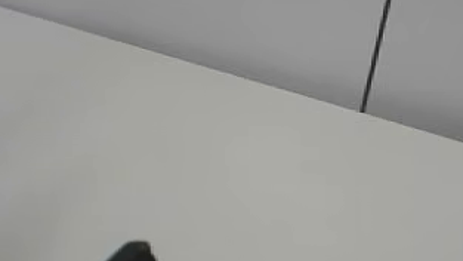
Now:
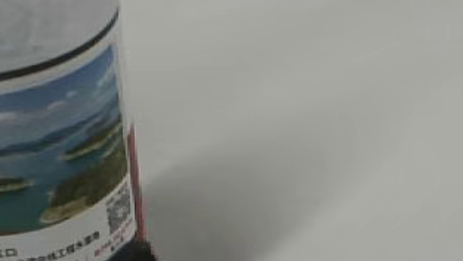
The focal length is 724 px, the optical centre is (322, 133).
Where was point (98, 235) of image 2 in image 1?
out of view
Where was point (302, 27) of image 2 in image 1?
out of view
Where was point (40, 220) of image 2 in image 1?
out of view
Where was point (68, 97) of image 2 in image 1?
out of view
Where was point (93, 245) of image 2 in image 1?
out of view
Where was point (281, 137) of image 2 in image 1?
out of view
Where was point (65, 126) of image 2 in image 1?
out of view
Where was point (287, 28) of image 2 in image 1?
out of view
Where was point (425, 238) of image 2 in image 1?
out of view
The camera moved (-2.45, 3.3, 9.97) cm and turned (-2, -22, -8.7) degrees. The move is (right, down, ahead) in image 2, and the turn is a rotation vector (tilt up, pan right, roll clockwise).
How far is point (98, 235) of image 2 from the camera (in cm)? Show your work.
Same point in image 1: out of view, so can't triangulate
Estimated depth ~ 19.5 cm
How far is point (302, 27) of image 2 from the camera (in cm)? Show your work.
Same point in image 1: out of view, so can't triangulate
Estimated depth ~ 41.8 cm
